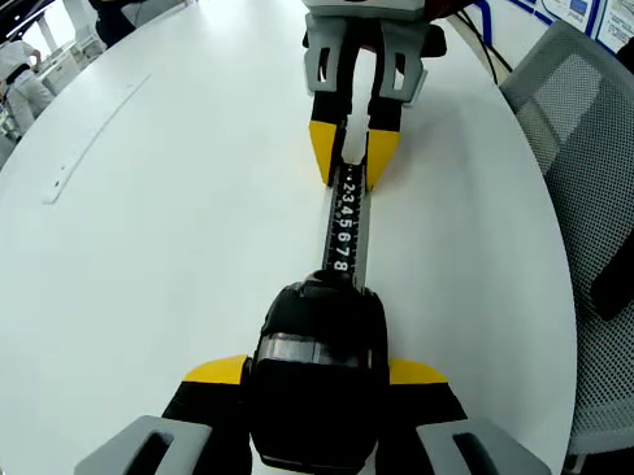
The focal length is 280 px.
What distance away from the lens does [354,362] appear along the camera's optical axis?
74 millimetres

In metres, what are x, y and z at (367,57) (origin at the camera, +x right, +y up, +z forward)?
(0.069, 0.256, 0.324)

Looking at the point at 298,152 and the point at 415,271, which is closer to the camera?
the point at 415,271

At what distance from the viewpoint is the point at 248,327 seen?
0.17m

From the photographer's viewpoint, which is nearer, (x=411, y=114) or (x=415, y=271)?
(x=415, y=271)

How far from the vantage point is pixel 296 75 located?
0.31 meters

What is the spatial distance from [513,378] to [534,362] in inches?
0.90

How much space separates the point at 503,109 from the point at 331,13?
0.839 feet

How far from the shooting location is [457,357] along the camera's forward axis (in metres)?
0.15

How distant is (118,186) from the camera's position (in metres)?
0.24

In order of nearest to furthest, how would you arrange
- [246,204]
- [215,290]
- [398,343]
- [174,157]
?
[398,343]
[215,290]
[246,204]
[174,157]

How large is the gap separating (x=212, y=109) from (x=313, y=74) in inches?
6.81

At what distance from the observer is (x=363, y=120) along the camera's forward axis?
252mm

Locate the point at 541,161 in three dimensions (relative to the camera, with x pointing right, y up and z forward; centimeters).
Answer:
(26.9, 9.1, 23.8)

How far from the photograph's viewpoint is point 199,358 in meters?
0.16

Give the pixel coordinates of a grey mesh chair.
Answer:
[624, 166]

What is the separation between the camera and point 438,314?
6.40 inches

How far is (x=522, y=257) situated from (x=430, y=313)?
0.316ft
